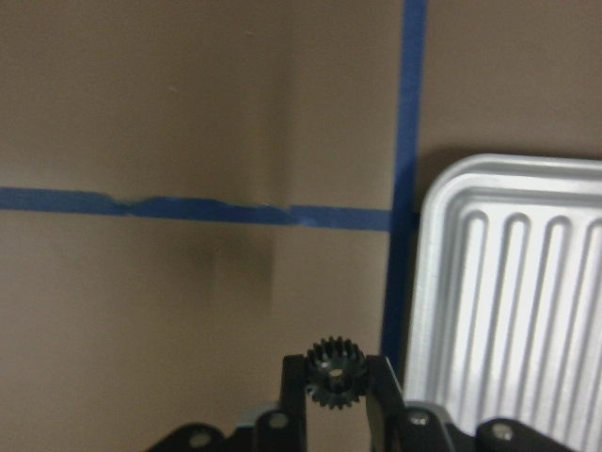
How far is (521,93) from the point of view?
19.5cm

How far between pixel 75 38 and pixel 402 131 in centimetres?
14.4

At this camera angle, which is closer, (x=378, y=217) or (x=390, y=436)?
(x=390, y=436)

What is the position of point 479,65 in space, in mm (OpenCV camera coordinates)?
(77, -70, 192)

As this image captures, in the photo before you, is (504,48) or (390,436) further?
(504,48)

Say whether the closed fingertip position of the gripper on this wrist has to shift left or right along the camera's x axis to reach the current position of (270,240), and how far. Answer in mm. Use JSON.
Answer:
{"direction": "left", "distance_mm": 27}

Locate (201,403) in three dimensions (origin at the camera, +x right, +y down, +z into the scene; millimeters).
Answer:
(-51, 89, 219)

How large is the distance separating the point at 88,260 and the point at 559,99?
226 millimetres

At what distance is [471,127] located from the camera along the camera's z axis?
0.20 meters

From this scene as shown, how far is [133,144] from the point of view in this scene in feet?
0.63

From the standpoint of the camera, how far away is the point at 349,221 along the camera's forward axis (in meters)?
0.20

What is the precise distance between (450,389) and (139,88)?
20.6 centimetres

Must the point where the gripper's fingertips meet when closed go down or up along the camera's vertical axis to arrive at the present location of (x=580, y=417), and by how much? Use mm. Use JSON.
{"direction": "down", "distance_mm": 44}

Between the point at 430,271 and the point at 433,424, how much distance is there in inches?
4.38

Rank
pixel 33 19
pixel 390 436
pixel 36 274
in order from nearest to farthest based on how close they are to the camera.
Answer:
pixel 390 436, pixel 33 19, pixel 36 274

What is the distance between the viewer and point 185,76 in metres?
0.19

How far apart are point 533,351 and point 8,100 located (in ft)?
0.89

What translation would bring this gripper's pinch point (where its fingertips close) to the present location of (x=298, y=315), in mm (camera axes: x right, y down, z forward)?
(-14, -14, 51)

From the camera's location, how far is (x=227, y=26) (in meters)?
0.18

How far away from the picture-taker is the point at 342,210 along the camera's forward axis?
0.20 meters

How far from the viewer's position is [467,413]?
226mm

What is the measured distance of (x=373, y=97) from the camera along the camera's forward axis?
19.2 cm

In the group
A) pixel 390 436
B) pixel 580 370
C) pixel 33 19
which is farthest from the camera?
pixel 580 370

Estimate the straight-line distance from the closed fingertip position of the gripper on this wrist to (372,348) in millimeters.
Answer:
61

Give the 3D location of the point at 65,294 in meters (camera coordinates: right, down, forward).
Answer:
(-0.111, 0.032, 0.204)

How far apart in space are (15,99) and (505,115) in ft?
0.70

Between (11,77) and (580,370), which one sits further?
(580,370)
